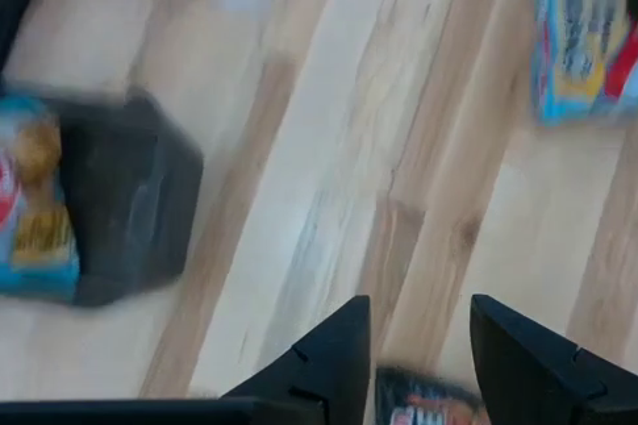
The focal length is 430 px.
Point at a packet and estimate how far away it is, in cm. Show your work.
Position in the image: (15, 241)
Opposite edges: (17, 98), (17, 294)
Apparent span = 294 - 98 = 196 px
Physical span ≈ 13.9 cm
Distance = focal length * physical span / apparent span = 430 * 13.9 / 196 = 30.5 cm
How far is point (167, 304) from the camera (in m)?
0.331
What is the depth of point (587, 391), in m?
0.060
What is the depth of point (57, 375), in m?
0.326
